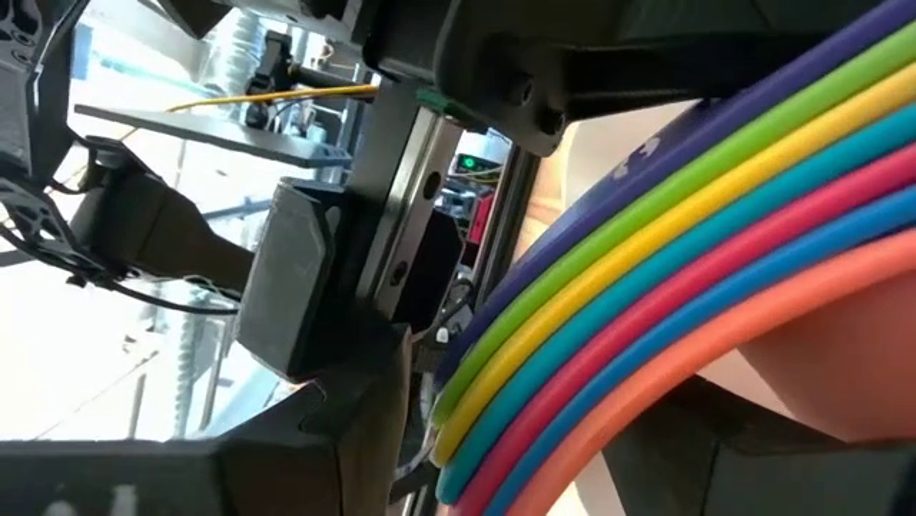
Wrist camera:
The coloured rims at [687, 245], left of the hand or right of it?
Right!

i need the depth for the coloured rims at [687, 245]
It's about 0.069 metres away.

